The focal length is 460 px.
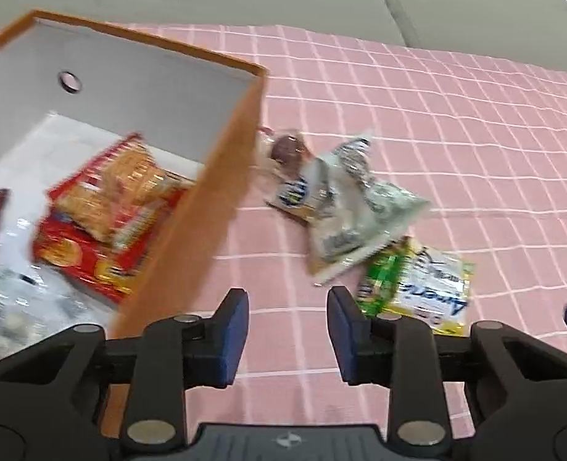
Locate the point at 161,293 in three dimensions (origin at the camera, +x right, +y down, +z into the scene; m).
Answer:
(-0.061, 0.032, 0.227)

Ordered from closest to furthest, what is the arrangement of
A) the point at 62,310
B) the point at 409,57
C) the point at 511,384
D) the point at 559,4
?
the point at 511,384
the point at 62,310
the point at 409,57
the point at 559,4

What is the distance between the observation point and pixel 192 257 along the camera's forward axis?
0.879ft

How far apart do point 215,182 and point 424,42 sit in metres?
0.52

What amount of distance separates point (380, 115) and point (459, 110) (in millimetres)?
117

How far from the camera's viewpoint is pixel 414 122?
47.8 cm

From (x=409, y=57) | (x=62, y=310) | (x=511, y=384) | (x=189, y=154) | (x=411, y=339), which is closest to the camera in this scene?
(x=511, y=384)

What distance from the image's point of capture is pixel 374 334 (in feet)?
0.36

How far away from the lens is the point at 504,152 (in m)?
0.48

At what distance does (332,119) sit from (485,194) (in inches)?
6.87

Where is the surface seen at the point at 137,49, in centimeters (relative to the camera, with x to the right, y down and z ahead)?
(-11.0, -13.4, 31.5)

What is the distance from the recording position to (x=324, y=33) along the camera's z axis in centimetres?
58.9

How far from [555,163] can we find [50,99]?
1.853 ft

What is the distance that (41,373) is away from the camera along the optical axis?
80mm

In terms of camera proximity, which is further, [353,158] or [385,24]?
[385,24]

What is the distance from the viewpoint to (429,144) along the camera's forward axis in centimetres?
46.1

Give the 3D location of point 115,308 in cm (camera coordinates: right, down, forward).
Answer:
(-11.0, 5.3, 28.7)

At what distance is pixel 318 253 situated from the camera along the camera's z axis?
338mm

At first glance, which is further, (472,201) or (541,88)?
(541,88)

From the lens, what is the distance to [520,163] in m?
0.47

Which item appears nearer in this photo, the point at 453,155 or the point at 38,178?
the point at 38,178

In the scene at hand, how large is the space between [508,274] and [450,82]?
0.30 m

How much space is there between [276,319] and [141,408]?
24.9 centimetres
